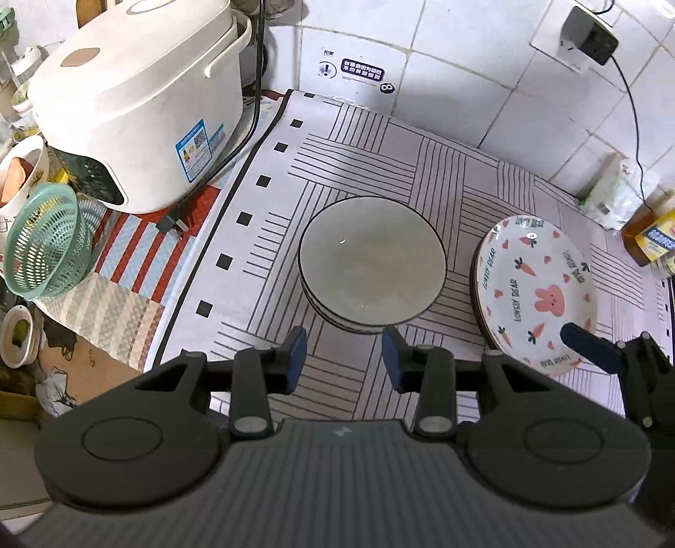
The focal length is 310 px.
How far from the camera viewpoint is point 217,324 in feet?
1.048

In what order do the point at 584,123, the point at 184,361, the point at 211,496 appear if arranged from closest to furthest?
the point at 211,496
the point at 184,361
the point at 584,123

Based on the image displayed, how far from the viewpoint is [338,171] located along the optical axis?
0.392 meters

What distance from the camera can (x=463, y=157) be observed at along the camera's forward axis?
42.8 cm

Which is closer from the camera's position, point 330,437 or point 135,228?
point 330,437

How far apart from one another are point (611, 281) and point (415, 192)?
0.387m

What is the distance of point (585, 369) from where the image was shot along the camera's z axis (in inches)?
14.10

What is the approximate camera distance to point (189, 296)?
0.323 metres

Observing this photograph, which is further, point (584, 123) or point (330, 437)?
point (584, 123)

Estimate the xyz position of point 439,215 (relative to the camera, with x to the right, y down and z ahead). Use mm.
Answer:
(129, -94, 392)

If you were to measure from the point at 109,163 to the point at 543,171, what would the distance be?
23.09 inches

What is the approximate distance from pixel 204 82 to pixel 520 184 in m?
0.463

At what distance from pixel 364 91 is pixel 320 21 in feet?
0.430

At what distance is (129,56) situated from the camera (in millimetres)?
177

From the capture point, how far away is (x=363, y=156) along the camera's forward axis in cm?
40.4

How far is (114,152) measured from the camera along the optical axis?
0.224 meters

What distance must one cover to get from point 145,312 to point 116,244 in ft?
0.346

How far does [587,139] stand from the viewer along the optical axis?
31.9 cm

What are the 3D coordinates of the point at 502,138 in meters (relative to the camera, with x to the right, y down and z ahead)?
(0.245, -0.225, 0.398)

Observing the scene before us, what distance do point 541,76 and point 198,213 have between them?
0.468 metres

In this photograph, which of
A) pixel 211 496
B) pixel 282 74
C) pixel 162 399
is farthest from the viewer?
pixel 282 74

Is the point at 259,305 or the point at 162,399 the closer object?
the point at 162,399

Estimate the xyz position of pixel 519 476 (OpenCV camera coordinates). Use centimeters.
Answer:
(3.5, 3.7, 4.7)
